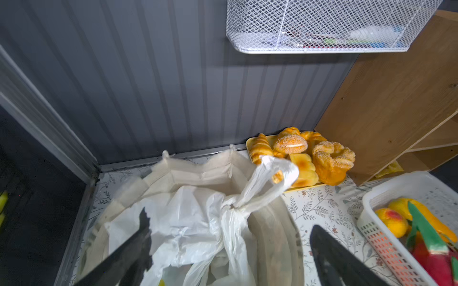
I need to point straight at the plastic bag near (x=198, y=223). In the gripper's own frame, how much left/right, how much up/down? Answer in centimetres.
4cm to the left; 12cm down

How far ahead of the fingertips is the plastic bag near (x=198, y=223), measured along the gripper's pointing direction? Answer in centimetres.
About 11cm

